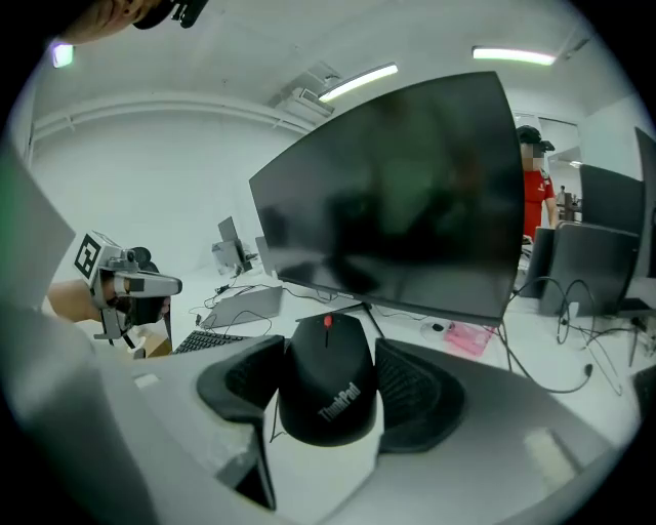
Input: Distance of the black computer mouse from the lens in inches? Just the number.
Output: 2.7
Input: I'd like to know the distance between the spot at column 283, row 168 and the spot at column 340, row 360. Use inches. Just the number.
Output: 15.3
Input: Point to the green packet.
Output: Not in view
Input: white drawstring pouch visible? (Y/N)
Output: N
